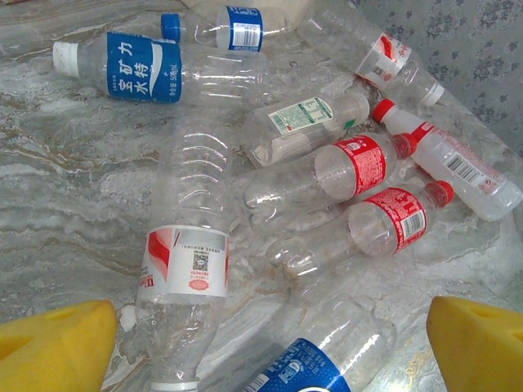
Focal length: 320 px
**With y measured downward from the top of the image, whose center has the higher y number, the blue-labelled bottle seen at x=131, y=67 or the red-and-white bottle seen at x=491, y=195?**
The red-and-white bottle.

**If something struck the blue-labelled bottle seen at x=131, y=67 on its right as seen in the photo, would the blue-labelled bottle seen at x=131, y=67 move toward the edge or the middle of the frame?**
The edge.

**From the camera's view, which side of the gripper, right or left, is the same side the red-and-white bottle seen at x=491, y=195 is on?**
Right.

**Suppose a tracker confused the two and placed the blue-labelled bottle seen at x=131, y=67 at the red-and-white bottle seen at x=491, y=195's location. In the image, is its error toward the left or right?**
Right.

